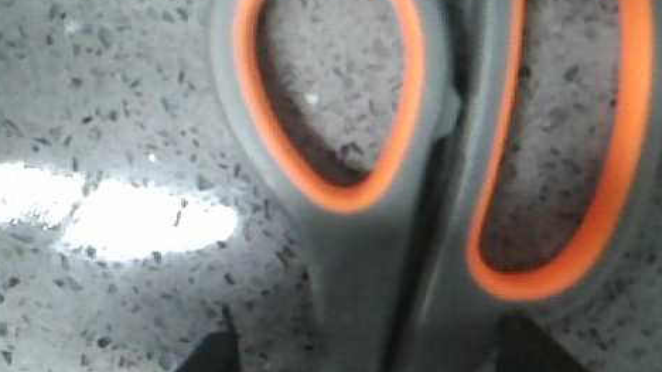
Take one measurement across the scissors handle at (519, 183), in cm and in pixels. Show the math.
Actual span ≈ 3.2 cm
Edges: (454, 169), (639, 209)
Apparent span = √((639 − 454)² + (209 − 169)²) = 189 px
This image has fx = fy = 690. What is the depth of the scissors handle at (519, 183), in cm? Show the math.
Distance from the camera = focal length × actual span / apparent span = 690 × 3.2 / 189 = 11.7 cm
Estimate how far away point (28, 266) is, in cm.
13.2
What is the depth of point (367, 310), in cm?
12.2
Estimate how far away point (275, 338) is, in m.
0.134
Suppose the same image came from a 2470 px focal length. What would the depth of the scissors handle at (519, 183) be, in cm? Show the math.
Distance from the camera = focal length × actual span / apparent span = 2470 × 3.2 / 189 = 41.8 cm
